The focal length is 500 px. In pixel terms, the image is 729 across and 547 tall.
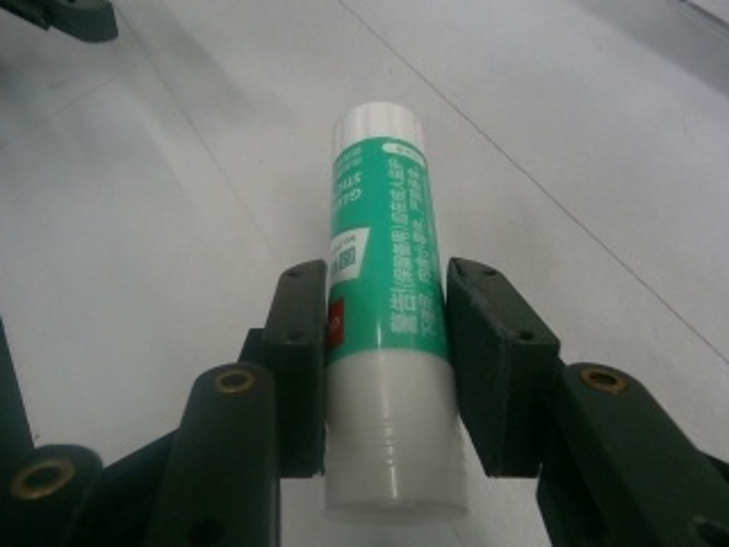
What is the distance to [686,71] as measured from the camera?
7.37 inches

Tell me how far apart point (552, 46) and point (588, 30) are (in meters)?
0.016

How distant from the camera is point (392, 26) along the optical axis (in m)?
0.223

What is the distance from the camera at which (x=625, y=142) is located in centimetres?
18.0

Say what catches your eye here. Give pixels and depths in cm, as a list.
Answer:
- cylindrical glue stick (386, 308): 9.1 cm

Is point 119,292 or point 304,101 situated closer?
point 119,292

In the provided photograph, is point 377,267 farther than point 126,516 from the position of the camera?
Yes

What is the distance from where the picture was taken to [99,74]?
0.798ft

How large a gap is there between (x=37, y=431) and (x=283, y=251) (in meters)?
0.109

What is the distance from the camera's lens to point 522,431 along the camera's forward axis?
74 millimetres

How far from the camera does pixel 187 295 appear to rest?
0.184 meters

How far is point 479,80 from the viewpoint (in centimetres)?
20.2

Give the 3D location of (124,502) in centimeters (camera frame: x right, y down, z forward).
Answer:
(-3.0, 2.8, 6.0)

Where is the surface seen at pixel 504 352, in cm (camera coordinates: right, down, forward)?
(2.0, 1.1, 7.3)

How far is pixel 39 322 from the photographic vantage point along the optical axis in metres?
0.189

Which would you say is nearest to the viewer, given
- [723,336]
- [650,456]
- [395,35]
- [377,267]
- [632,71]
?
[650,456]

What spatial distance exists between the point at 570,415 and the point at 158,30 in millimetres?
269
